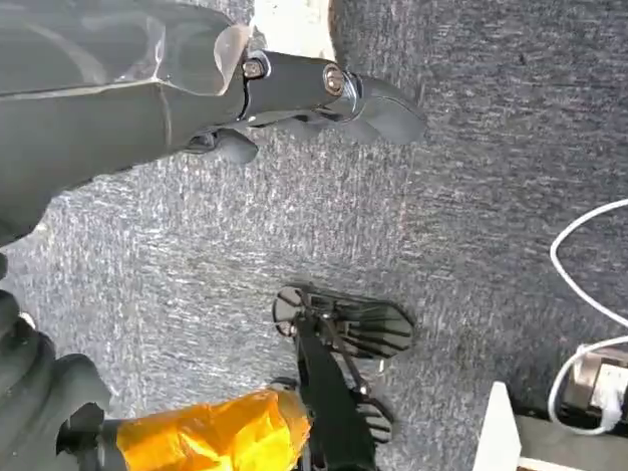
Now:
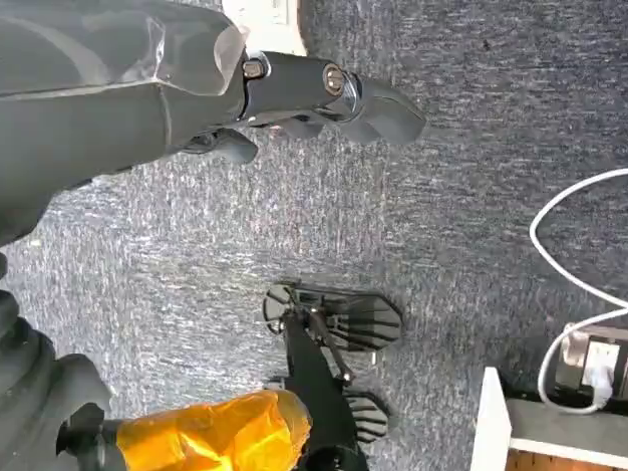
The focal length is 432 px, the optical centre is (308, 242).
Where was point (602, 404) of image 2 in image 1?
[610, 426]
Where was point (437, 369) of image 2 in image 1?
[445, 380]
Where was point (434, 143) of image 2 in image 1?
[460, 155]
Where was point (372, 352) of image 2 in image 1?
[380, 360]
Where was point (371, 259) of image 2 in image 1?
[386, 267]
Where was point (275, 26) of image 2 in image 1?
[307, 25]
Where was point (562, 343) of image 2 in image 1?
[574, 364]
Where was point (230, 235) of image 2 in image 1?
[243, 233]
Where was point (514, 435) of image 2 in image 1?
[523, 454]
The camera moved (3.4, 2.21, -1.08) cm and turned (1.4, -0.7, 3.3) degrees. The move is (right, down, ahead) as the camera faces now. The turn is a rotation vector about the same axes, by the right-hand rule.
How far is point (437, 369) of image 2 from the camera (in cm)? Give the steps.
In image 1: (445, 380)
Lens distortion: small
Corrected for the turn = (445, 380) rotated by (-1.4, 0.7, -3.3) degrees = (460, 384)
Disparity in x = 460 - 437 = 23 px
Pixels from centre = 460 - 308 = 152 px
Depth = (focal length · move right - pixels from centre · move ahead) / disparity = (432 · 3.4 - 152 · (-1.08)) / 23 = (1468.8 - (-164.16)) / 23 = 1632.96 / 23 = 71.0 cm
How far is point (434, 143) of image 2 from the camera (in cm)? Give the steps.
In image 1: (460, 155)
Lens distortion: small
Corrected for the turn = (460, 155) rotated by (-1.4, 0.7, -3.3) degrees = (460, 157)
Disparity in x = 460 - 434 = 26 px
Pixels from centre = 460 - 308 = 152 px
Depth = (focal length · move right - pixels from centre · move ahead) / disparity = (432 · 3.4 - 152 · (-1.08)) / 26 = (1468.8 - (-164.16)) / 26 = 1632.96 / 26 = 62.8 cm
